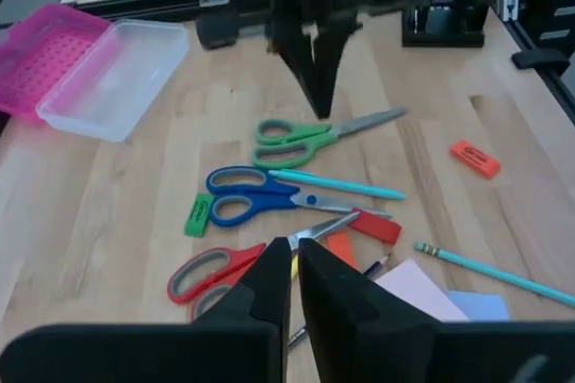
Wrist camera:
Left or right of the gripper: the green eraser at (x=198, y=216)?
Left

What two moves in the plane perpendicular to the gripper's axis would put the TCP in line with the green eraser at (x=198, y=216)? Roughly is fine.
Left 8 centimetres, then down 9 centimetres

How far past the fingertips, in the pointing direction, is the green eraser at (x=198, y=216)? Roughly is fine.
Roughly 24 centimetres

